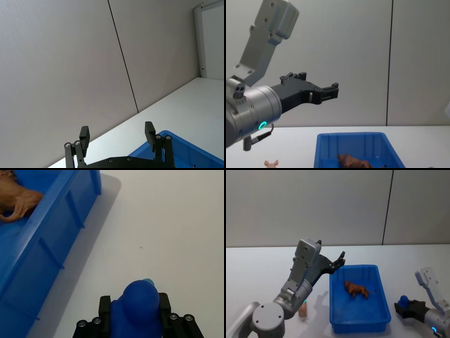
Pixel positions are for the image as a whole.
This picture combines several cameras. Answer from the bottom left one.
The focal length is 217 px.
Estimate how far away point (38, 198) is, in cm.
21.2
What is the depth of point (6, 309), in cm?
13.3
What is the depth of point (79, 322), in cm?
14.7
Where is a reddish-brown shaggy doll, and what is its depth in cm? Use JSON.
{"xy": [1, 192], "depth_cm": 20.8}
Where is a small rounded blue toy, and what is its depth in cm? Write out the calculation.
Position in the image: (135, 316)
Edge pixels: (110, 316), (159, 312)
Apparent size = sqrt((159 - 110)**2 + (316 - 312)**2) = 49 px
Real size ~ 3.5 cm
Depth = focal length * real size / apparent size = 217 * 3.5 / 49 = 15.5 cm
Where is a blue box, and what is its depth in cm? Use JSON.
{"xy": [71, 177], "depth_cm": 16.1}
